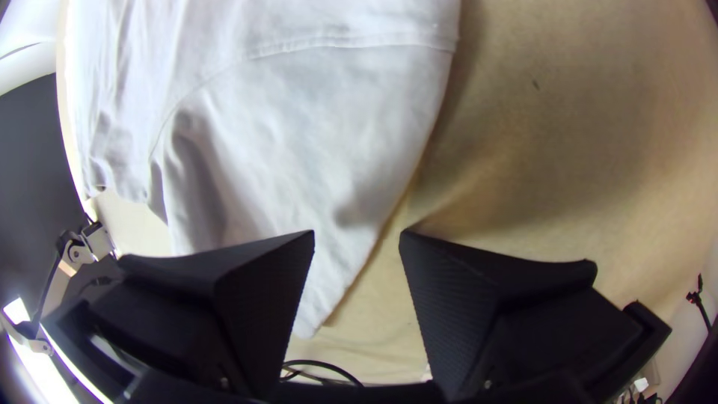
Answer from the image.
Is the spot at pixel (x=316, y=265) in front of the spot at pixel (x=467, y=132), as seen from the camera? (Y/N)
N

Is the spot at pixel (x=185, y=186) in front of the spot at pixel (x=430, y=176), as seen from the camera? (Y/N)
N

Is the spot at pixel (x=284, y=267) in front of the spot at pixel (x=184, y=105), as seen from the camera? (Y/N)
Y

